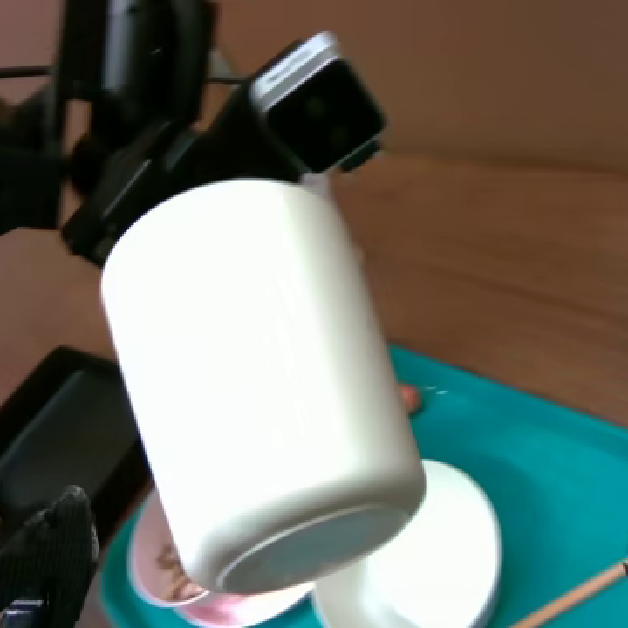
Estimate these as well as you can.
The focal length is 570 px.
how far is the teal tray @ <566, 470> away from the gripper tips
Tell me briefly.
It measures 12.6 inches.
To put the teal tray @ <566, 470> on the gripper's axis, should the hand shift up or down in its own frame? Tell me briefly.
Shift down.
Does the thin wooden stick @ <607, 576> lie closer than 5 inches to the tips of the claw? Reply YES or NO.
NO.
